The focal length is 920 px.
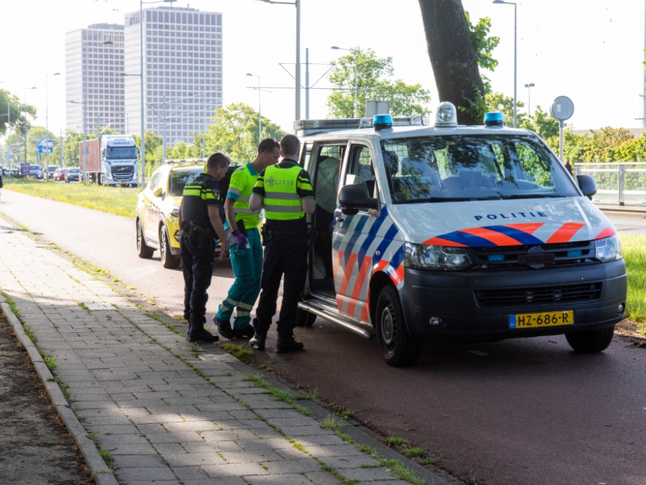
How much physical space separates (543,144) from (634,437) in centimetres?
342

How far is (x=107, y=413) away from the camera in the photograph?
18.8 feet

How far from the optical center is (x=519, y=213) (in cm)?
694

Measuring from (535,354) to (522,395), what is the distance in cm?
142

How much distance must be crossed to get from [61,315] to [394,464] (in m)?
5.91

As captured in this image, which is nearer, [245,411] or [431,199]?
[245,411]

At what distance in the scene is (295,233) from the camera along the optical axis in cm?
779

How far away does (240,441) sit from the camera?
5092 millimetres

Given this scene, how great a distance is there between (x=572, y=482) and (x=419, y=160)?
11.8 ft

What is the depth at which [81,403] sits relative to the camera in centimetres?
597

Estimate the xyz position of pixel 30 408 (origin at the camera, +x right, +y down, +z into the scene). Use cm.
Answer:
(-190, 108, 596)

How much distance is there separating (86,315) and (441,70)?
244 inches

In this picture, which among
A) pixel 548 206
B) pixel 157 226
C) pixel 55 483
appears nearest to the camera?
pixel 55 483

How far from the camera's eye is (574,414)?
5784mm

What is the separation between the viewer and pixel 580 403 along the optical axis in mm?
6015

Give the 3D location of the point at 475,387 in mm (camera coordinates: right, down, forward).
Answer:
(1092, 1040, 6563)

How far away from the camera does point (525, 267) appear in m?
6.65

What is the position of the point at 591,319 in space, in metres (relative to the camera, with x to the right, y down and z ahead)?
(2.01, 0.58, 6.87)

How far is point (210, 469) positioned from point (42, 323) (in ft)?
16.7

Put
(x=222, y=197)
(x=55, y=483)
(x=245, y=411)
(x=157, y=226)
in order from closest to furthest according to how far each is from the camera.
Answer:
(x=55, y=483)
(x=245, y=411)
(x=222, y=197)
(x=157, y=226)

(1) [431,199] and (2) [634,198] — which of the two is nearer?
(1) [431,199]

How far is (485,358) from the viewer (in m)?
7.54
